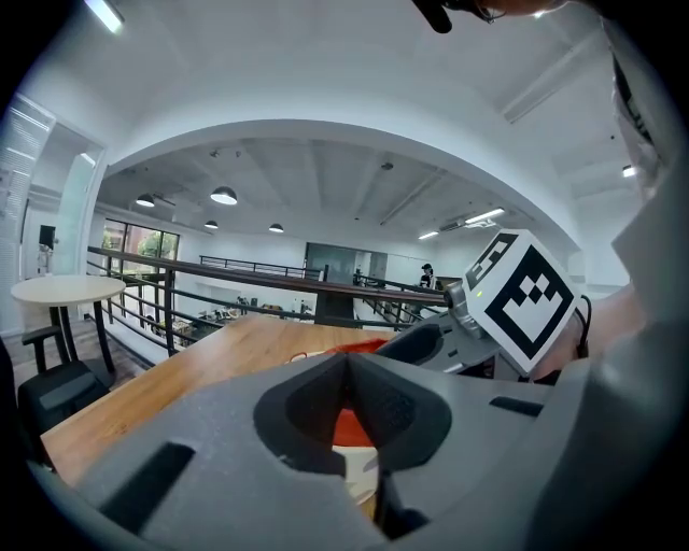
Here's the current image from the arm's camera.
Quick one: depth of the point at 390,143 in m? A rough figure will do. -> The distance from the camera to the point at 390,143 is 1.1 m.
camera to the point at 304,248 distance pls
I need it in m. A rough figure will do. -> From the lens, the point at 304,248 is about 6.7 m away.
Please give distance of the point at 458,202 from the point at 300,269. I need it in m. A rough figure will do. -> Taking depth into account, the point at 458,202 and the point at 300,269 are 6.1 m apart.
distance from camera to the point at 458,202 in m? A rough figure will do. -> The point at 458,202 sits 3.8 m from the camera.
